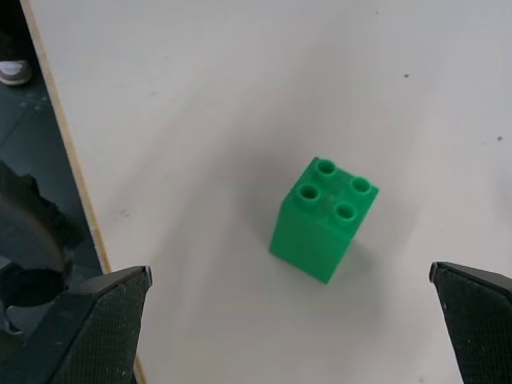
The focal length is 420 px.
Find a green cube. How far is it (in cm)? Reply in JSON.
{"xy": [324, 209], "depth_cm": 16.3}
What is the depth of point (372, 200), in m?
0.169
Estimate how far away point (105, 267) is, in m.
0.175
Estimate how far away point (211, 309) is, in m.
0.173
